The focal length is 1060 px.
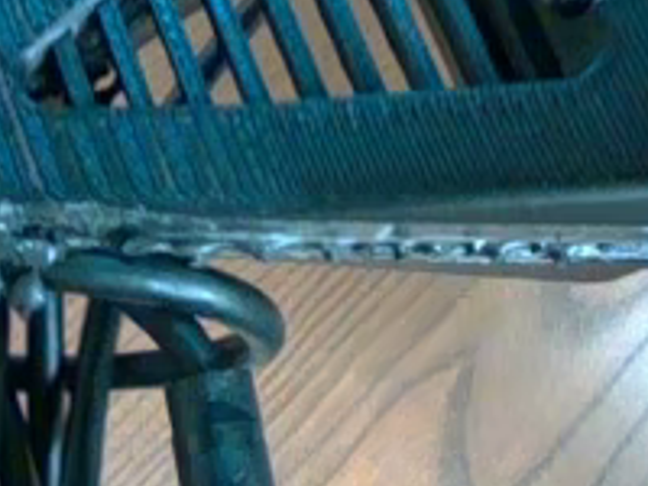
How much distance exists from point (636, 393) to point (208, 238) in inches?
14.79

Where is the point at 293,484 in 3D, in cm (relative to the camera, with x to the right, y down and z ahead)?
(-1.0, 7.7, 33.8)

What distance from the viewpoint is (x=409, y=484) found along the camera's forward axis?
1.192 ft

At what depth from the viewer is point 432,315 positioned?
1.277ft

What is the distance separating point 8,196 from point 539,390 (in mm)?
344

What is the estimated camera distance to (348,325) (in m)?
0.367

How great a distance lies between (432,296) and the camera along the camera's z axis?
39.3 cm

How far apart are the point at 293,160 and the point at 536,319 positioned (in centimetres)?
34.3

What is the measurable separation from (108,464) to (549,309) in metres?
0.195

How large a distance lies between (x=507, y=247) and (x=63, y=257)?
0.135 ft

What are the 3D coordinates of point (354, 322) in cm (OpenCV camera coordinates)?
(1.0, 2.7, 36.9)

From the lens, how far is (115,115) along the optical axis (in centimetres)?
8.8

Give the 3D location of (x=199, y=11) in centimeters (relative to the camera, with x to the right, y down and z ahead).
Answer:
(-1.2, -2.2, 9.9)

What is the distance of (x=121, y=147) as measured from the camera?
0.088m

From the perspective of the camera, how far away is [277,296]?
0.352 meters

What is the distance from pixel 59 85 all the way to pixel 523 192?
4.2 centimetres

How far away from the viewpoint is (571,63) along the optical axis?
91mm

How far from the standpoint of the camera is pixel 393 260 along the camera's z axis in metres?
0.103
